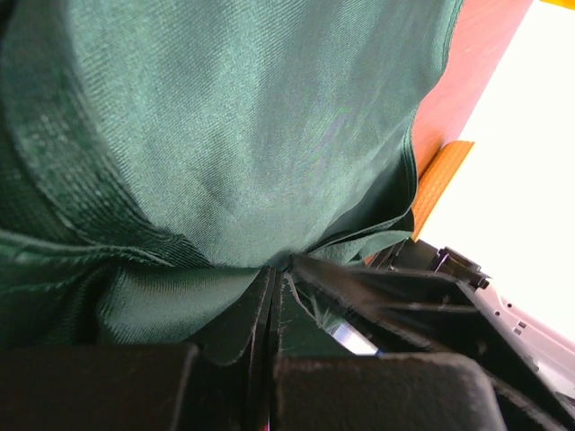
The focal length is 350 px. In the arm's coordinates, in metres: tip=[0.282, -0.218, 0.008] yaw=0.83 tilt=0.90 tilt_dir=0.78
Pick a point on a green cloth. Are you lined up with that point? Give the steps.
Green cloth: pixel (190, 143)
Where the gripper would land if it went straight down: (274, 276)
Offset right in the picture ≈ -0.015 m
Offset up in the picture ≈ 0.074 m
Picture right, in the arm's axes = (cos(yaw), sin(yaw)) = (cos(0.83), sin(0.83)) = (0.675, 0.738)
Picture up, in the arm's axes = (-sin(yaw), cos(yaw)) = (-0.738, 0.675)
Move = offset right * picture right + offset up * picture up = -0.015 * (0.675, 0.738) + 0.074 * (-0.738, 0.675) = (-0.065, 0.039) m
Target = tip + move = (0.282, -0.218) + (-0.065, 0.039) = (0.217, -0.179) m
Length of the move = sqrt((-0.065)^2 + 0.039^2) = 0.076 m
Lined up (within 0.02 m)? 0.076 >= 0.02, so no
